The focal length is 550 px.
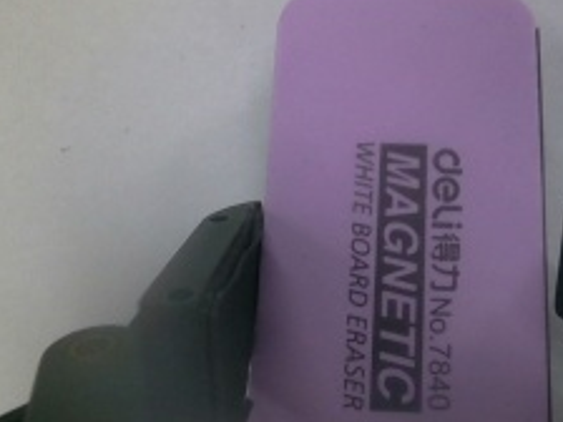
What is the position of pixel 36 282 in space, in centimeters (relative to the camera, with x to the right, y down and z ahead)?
(-5.6, 1.7, 13.7)

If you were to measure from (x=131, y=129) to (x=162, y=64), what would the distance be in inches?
0.71

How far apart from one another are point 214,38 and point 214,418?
0.317 ft

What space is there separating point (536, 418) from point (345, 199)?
0.04 meters

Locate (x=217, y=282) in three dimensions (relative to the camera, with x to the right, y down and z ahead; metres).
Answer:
(-0.008, 0.009, 0.075)

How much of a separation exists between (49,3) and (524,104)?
0.12 meters

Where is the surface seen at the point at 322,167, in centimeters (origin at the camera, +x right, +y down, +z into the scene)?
(0.7, -0.7, 8.5)

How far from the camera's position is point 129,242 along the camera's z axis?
134mm

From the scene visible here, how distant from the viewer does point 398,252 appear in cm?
8.1

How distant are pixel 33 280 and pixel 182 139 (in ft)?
0.15

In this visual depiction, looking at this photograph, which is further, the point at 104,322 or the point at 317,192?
the point at 104,322

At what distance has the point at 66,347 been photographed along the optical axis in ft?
0.22

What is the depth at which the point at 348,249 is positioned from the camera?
8.2 centimetres

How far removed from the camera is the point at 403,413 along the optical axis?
7.7 centimetres

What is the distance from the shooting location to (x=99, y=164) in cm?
13.9

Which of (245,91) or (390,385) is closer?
(390,385)

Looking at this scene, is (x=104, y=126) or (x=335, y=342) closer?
(x=335, y=342)

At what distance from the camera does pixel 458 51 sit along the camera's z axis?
0.08 metres

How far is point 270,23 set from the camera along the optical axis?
0.14 metres

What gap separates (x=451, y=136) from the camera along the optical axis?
0.266 feet
